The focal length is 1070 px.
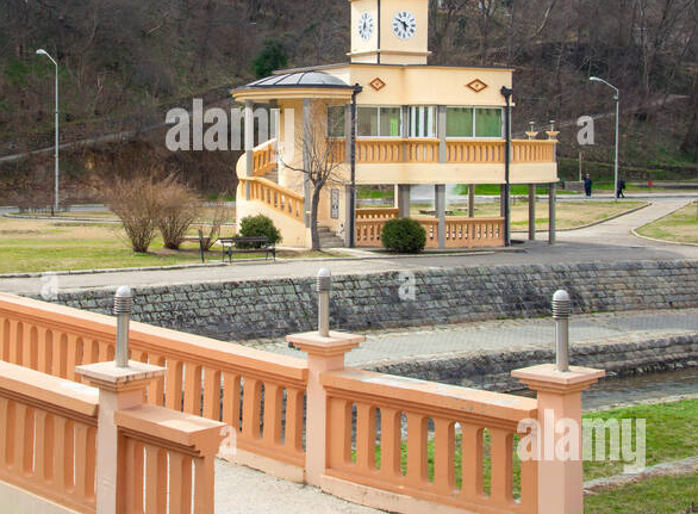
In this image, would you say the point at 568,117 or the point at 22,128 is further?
the point at 568,117

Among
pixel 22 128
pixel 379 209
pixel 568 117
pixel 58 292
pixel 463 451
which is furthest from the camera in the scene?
pixel 568 117

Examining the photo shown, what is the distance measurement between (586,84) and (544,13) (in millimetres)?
5538

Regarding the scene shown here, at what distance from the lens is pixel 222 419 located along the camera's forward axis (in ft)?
26.6

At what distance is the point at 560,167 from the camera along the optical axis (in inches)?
2504

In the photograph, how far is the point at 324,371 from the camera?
7.27 m

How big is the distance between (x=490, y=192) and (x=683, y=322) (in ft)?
95.9

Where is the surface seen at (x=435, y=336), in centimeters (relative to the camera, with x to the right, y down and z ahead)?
(163, 152, 2122)

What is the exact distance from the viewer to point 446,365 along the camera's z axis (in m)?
18.5

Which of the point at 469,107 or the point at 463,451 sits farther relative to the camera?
the point at 469,107

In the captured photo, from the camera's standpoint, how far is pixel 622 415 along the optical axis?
15.7 m

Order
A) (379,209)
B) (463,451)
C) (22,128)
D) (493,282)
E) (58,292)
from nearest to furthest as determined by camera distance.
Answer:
1. (463,451)
2. (58,292)
3. (493,282)
4. (379,209)
5. (22,128)

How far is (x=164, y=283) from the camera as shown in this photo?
2056 centimetres

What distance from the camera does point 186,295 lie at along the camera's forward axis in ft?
66.0

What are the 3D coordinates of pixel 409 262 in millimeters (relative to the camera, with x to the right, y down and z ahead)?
(1386, 123, 25702)

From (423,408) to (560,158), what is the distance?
59.6 m

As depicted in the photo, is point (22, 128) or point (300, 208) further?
point (22, 128)

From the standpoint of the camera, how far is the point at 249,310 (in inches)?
815

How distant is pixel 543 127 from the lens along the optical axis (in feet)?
219

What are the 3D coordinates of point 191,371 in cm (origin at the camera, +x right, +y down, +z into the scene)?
(-120, 86, 812)

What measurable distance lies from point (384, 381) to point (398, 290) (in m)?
16.1

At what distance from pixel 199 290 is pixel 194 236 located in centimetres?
932

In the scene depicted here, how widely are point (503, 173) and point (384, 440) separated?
23.0m
